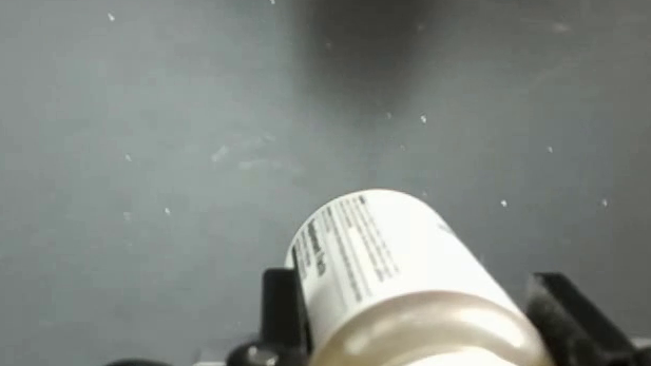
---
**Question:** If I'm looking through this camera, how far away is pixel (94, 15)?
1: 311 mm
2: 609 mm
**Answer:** 1

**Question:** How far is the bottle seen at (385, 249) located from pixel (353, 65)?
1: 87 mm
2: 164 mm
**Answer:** 2

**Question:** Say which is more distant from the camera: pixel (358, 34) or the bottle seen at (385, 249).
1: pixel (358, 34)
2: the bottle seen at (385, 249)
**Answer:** 1

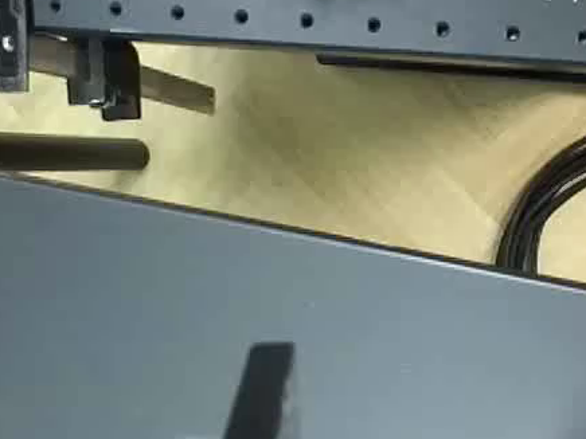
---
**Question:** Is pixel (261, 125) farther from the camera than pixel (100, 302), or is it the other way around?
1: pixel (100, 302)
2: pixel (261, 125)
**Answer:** 2

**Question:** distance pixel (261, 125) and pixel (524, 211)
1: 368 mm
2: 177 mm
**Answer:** 1

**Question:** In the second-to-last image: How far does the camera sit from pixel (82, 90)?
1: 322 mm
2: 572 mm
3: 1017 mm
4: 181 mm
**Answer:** 1

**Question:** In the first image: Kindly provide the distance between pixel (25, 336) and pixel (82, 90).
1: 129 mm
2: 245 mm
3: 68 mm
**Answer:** 1

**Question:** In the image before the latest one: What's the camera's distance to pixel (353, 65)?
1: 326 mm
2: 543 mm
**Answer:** 1

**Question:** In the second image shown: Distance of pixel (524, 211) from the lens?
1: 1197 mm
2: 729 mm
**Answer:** 1

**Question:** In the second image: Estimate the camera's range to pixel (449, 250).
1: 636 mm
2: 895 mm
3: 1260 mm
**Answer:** 3

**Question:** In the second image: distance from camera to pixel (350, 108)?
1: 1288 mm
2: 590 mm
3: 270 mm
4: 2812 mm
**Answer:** 1

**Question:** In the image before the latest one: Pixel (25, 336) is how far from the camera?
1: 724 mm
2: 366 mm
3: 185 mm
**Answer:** 2

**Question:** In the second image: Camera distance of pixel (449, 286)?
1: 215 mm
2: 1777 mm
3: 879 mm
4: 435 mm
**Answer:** 4

